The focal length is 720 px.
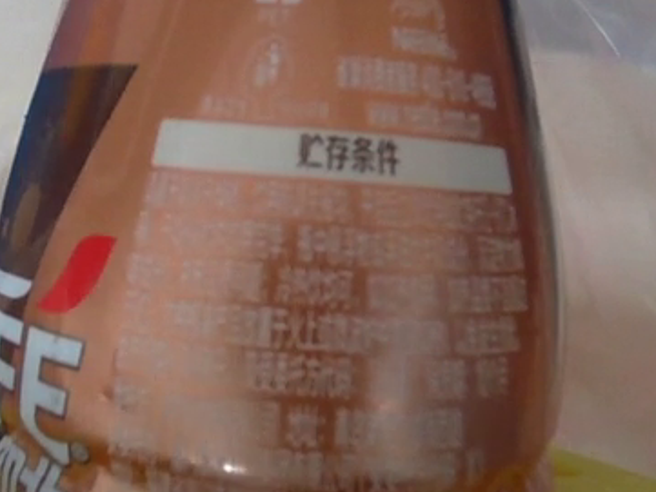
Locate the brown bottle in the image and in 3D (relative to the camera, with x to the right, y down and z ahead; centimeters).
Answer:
(295, 316), at (-0.3, 0.5, 5.6)

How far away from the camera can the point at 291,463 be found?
5.4 centimetres

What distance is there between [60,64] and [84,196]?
0.049 feet

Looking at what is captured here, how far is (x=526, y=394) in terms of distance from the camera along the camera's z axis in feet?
0.210

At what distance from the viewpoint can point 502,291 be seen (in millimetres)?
64

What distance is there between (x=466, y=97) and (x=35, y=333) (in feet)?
0.141

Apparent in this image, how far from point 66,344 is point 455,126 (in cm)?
3.8

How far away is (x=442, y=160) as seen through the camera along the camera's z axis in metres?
0.062

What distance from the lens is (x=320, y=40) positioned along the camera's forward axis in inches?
2.38

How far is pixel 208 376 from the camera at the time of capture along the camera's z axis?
55 millimetres

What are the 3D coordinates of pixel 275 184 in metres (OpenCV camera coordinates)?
(-0.004, -0.005, 0.058)

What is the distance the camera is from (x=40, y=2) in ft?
1.461

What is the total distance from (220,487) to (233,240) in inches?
0.73

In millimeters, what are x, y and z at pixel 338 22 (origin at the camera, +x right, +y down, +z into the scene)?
(1, -19, 61)

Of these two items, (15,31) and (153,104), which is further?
(15,31)

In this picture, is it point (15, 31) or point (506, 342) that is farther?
point (15, 31)

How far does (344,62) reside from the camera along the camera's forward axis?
0.199 feet

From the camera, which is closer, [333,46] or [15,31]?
[333,46]
